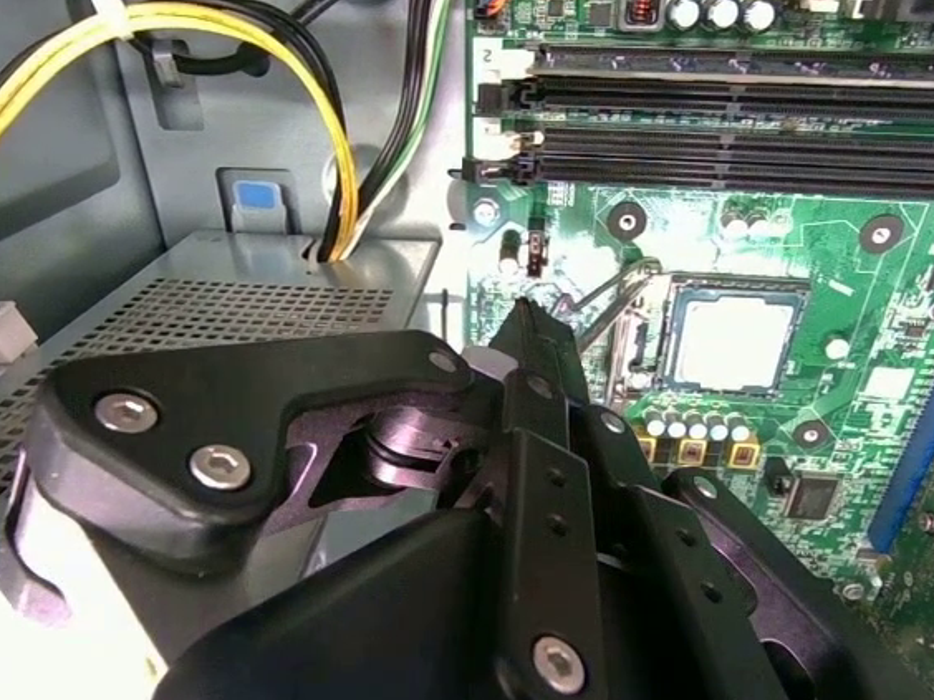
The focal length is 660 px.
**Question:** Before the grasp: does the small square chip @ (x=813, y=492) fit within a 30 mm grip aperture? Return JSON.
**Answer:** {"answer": true}

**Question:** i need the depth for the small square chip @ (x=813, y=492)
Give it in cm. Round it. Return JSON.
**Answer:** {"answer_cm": 25}

